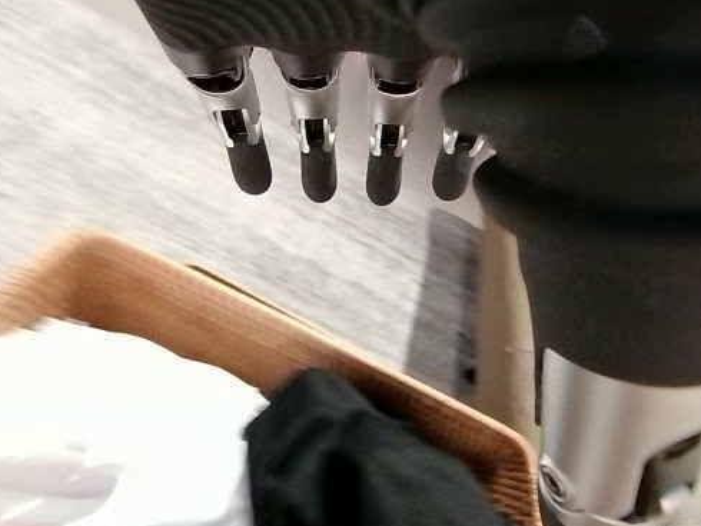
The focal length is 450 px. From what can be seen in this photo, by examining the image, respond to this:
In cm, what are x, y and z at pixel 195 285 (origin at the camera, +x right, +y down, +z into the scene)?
(-11.3, 1.6, 31.8)

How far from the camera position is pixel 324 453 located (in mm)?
230

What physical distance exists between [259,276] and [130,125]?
0.353 meters

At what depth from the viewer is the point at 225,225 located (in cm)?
69.7

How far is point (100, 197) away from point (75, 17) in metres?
0.510

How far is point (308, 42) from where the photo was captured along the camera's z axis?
0.086m

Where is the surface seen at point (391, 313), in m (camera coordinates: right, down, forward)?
(0.066, 0.085, 0.740)

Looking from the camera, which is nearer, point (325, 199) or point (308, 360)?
point (325, 199)

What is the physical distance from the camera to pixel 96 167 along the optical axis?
65.2 cm

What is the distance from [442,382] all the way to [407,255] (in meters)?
0.277

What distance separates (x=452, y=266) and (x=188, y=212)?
525mm

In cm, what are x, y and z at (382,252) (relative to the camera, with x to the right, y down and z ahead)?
(5.9, -2.0, 84.3)

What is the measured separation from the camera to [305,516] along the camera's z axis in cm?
20.8

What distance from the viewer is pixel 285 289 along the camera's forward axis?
0.666 m

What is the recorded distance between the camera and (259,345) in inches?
13.43

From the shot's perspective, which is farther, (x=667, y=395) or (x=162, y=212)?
(x=162, y=212)

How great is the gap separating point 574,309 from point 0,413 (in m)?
0.222

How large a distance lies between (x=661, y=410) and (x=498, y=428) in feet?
0.989

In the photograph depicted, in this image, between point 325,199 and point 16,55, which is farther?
point 16,55

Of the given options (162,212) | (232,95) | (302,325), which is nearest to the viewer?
(232,95)

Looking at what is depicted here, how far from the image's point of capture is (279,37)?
0.281 ft

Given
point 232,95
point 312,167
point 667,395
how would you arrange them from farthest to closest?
point 312,167 → point 232,95 → point 667,395

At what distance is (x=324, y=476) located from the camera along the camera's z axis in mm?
222
